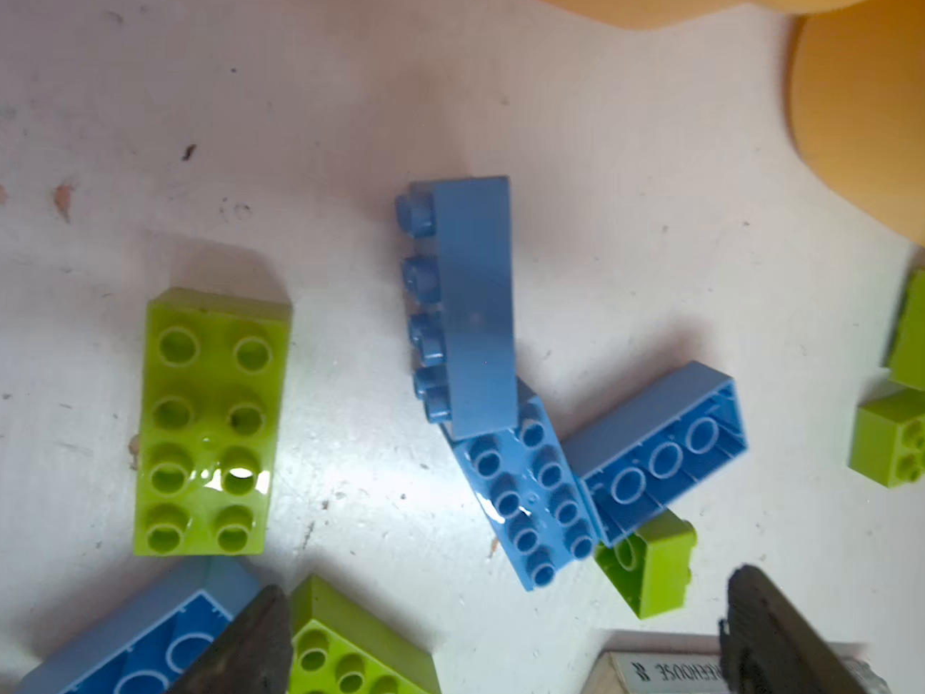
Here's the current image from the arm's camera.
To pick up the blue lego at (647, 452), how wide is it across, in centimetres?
3.7
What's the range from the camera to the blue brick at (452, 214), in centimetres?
11.5
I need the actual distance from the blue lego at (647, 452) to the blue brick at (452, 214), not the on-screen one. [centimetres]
10.6
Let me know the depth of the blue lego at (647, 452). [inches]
6.6
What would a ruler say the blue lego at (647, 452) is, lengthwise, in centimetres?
6.3
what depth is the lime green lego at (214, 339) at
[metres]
0.117
